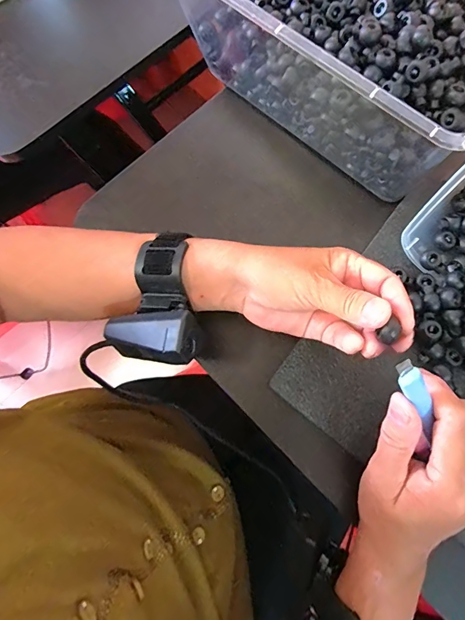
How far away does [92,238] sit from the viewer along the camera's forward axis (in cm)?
30.9

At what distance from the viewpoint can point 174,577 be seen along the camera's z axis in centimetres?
33.4

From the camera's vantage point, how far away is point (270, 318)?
28.4cm

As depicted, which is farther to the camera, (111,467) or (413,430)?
(111,467)

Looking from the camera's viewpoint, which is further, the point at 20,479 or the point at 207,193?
the point at 207,193

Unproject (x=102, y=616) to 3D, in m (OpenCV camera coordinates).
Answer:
(-0.069, 0.168, 0.264)

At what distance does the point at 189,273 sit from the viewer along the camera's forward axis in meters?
0.28

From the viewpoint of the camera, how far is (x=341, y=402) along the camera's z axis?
31.1cm

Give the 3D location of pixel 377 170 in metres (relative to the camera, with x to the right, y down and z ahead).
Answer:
(0.127, -0.123, 0.300)

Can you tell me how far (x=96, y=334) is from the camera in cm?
113.6

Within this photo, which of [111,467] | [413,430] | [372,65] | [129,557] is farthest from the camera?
[111,467]

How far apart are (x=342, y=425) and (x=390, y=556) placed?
0.273 ft

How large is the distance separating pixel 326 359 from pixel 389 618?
0.544 ft

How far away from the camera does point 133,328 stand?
0.938ft

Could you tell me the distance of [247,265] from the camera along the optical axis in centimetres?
26.6

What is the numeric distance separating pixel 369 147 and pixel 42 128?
1.068ft

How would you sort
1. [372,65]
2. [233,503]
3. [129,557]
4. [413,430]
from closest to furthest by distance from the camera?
[413,430] < [372,65] < [129,557] < [233,503]

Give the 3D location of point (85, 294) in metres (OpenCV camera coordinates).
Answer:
(-0.107, -0.017, 0.309)

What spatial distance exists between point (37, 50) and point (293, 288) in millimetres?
411

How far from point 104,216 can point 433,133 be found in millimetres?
295

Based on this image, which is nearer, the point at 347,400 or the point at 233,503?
the point at 347,400

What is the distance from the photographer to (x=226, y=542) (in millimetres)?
391

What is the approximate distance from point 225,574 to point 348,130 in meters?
0.39
